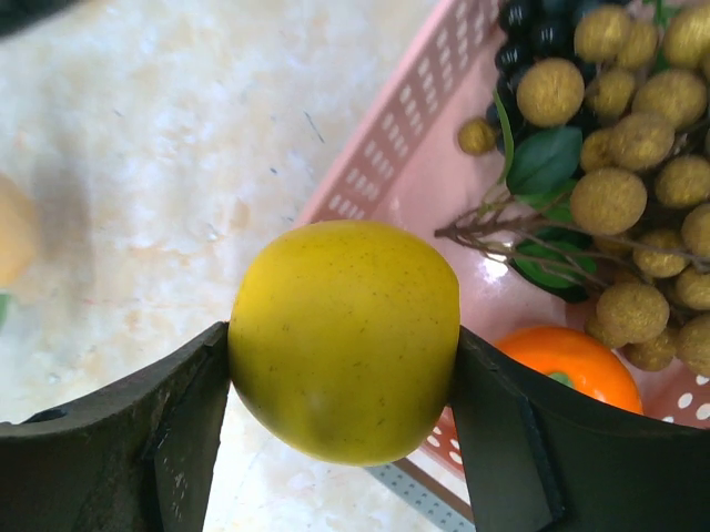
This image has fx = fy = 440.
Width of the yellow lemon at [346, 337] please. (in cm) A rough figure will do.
7 cm.
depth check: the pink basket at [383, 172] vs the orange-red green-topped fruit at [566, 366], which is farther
The pink basket.
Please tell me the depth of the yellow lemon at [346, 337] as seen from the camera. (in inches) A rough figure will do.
4 in.
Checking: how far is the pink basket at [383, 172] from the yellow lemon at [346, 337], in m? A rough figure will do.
0.15 m.
